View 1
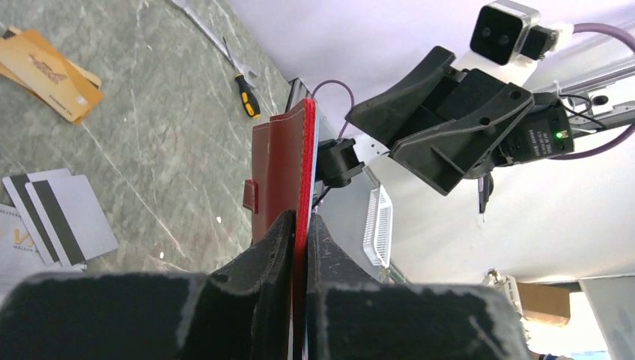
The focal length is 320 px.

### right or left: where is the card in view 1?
left

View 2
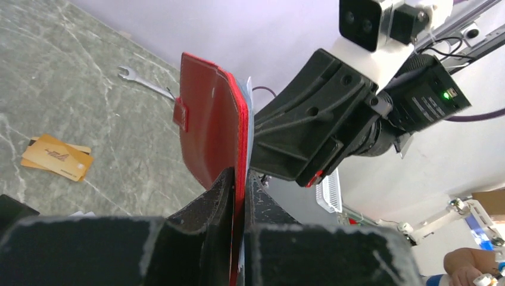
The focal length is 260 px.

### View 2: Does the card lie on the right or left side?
left

